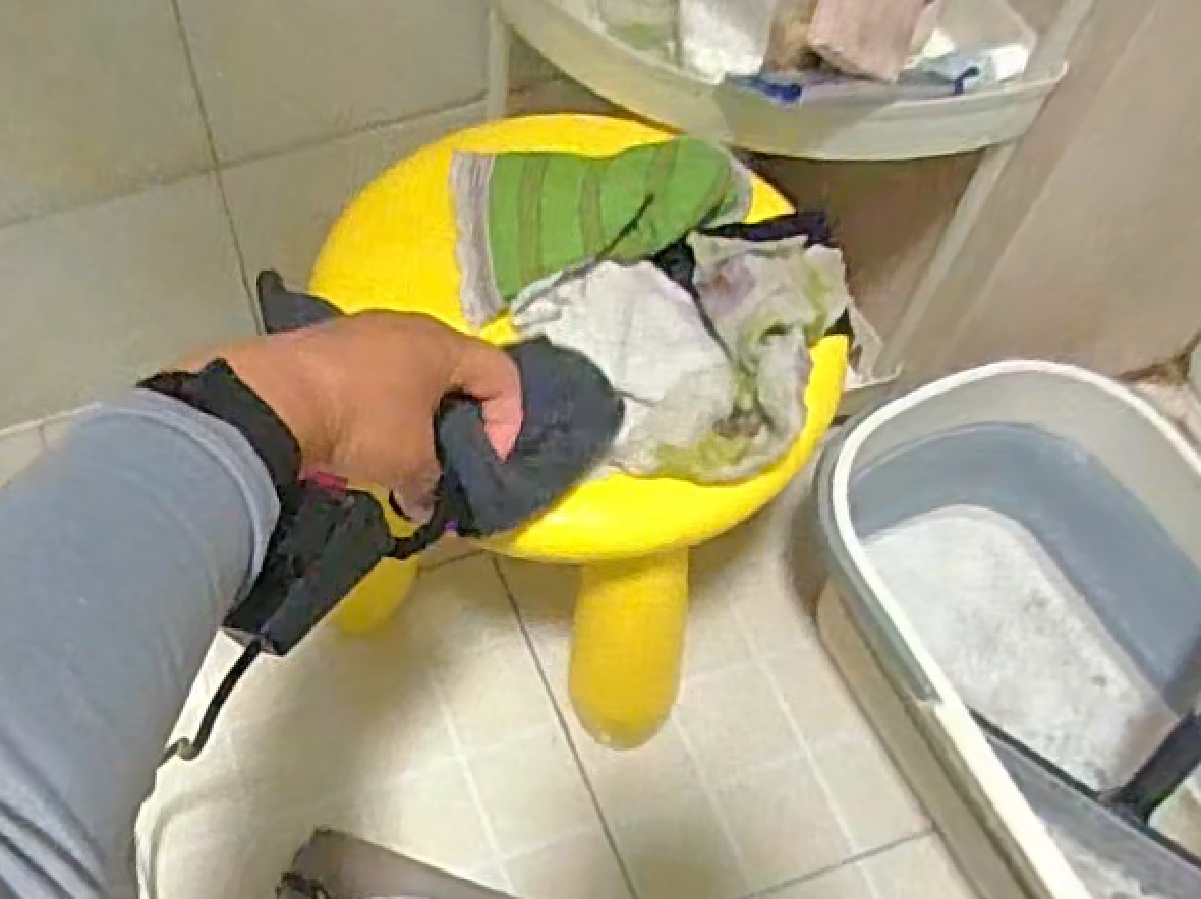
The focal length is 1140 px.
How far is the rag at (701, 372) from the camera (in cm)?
57.4
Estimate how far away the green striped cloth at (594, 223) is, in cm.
60.2
